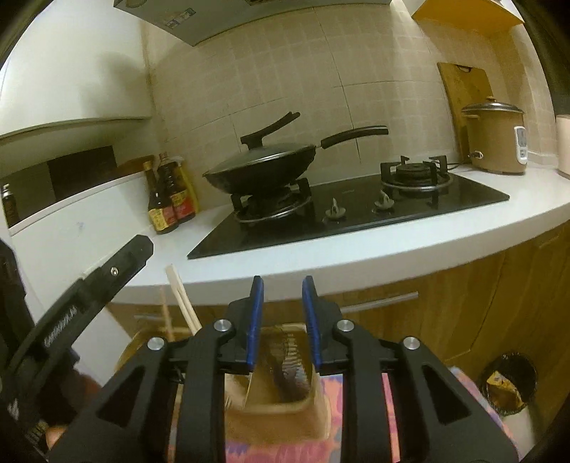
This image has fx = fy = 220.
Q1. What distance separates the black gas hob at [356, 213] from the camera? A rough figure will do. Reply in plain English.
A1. 41 cm or so.

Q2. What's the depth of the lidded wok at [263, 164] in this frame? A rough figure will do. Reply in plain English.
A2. It's 44 cm away.

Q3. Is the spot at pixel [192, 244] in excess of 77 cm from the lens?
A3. No

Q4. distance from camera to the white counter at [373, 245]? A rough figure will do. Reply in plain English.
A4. Estimated at 30 cm.

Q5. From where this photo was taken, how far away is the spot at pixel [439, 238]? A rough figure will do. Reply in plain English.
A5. Maybe 26 cm.

